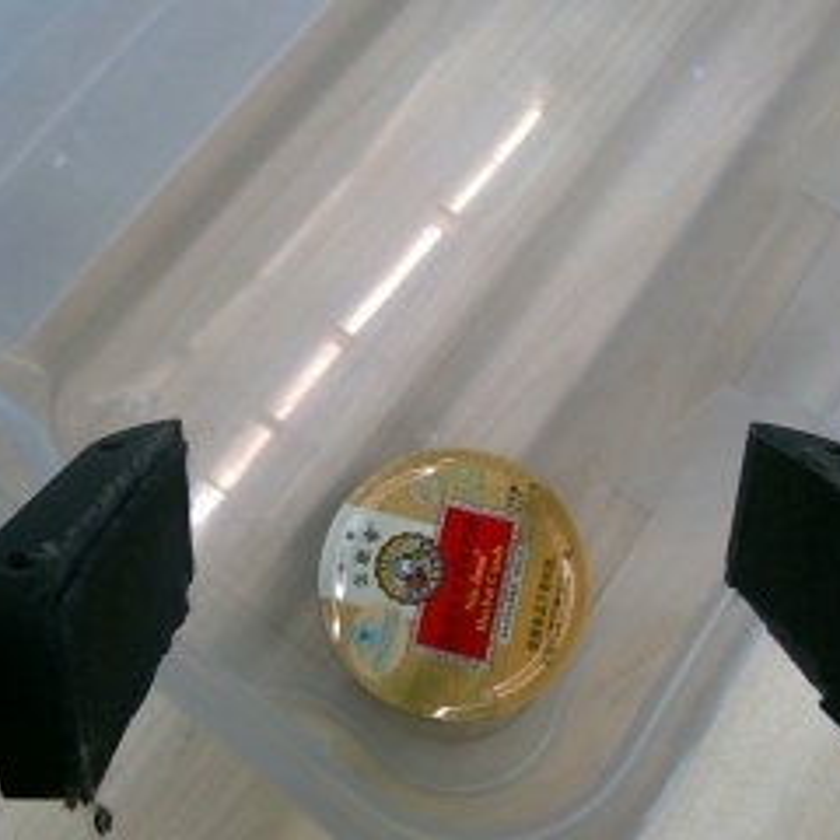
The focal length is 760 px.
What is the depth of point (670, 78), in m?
0.269
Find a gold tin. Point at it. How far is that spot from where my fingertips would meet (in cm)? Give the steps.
Where the fingertips would meet: pixel (460, 471), depth ~ 11.4 cm
Gold tin: pixel (456, 586), depth ~ 19.6 cm
Forward = object depth - fingertip depth = 19.6 - 11.4 = 8.2 cm
Right of the fingertips ~ 0.6 cm
Down from the fingertips ~ 3.5 cm
Distance = sqrt(forward**2 + right**2 + down**2) = sqrt(8.2**2 + 0.6**2 + 3.5**2) = 8.9 cm
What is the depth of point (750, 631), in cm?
21.6
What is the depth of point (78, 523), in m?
0.072
